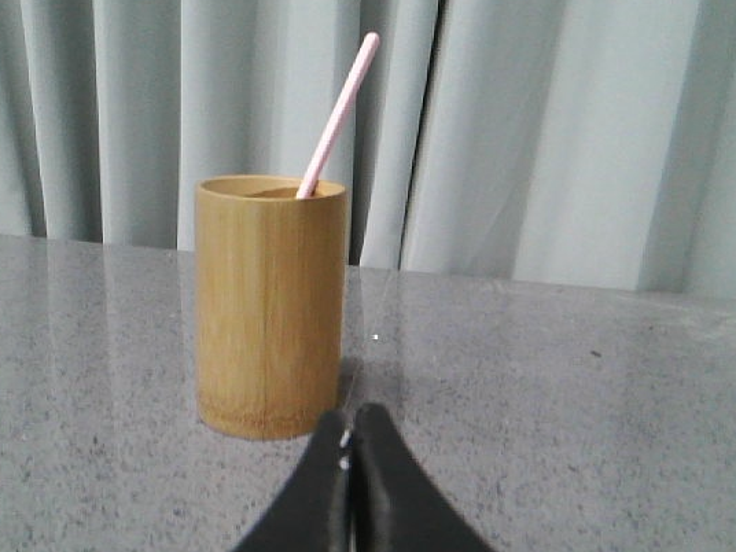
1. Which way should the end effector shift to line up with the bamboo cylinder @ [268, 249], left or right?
left
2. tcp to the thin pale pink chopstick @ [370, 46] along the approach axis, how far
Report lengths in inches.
about 12.4 in
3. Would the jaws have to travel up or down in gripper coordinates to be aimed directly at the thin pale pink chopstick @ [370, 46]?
up
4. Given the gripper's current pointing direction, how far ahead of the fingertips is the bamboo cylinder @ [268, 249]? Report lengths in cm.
about 20.8 cm
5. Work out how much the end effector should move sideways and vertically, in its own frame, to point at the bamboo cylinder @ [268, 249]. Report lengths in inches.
left 1.7 in, then down 1.2 in
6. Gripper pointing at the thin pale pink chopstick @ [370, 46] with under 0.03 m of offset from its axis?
no
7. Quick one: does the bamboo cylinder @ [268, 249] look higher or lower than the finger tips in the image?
higher
